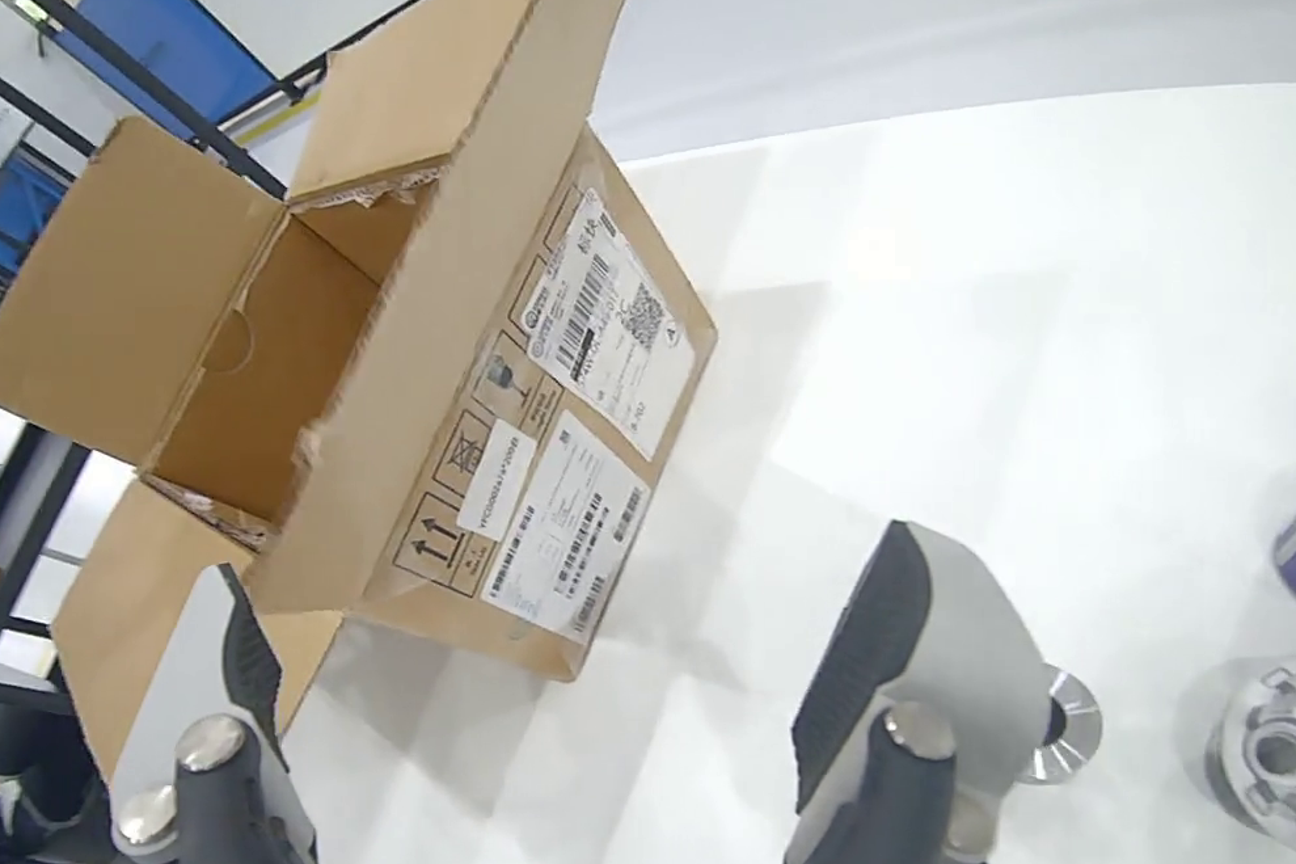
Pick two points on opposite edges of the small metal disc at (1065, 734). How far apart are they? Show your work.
Actual size ≈ 3.5 cm
Opposite edges: (1053, 785), (1079, 680)
Size in pixels = √((1079 - 1053)² + (785 - 680)²) = 108 px
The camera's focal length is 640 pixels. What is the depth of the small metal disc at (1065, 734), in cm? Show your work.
Depth = focal length · actual size / size in pixels = 640 · 3.5 / 108 = 20.7 cm
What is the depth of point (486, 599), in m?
0.310
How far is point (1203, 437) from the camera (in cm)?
23.7
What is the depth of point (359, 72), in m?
0.440
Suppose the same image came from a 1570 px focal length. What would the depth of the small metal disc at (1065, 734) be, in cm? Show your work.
Depth = focal length · actual size / size in pixels = 1570 · 3.5 / 108 = 50.9 cm
